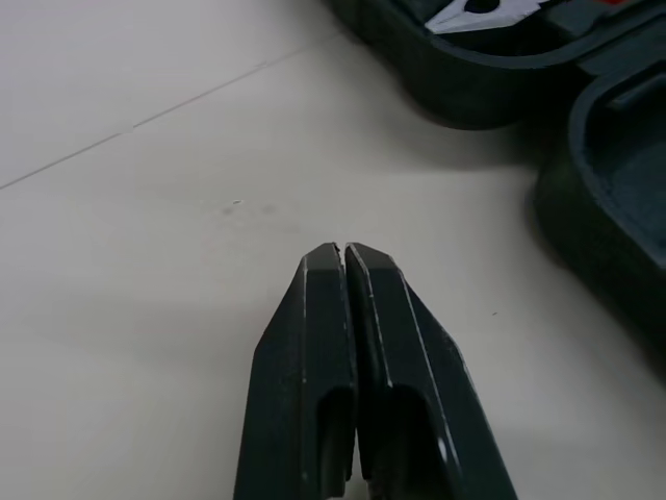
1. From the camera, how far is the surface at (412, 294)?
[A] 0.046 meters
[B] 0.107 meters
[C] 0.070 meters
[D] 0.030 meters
C
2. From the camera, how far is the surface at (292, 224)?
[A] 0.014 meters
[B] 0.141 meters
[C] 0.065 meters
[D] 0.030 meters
B
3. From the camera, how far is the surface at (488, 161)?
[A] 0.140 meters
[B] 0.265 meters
A
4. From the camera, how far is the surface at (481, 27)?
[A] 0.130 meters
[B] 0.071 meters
A
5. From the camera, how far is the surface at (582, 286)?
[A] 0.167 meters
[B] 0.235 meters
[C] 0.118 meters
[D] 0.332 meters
C
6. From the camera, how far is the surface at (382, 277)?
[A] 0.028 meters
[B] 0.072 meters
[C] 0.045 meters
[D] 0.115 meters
B
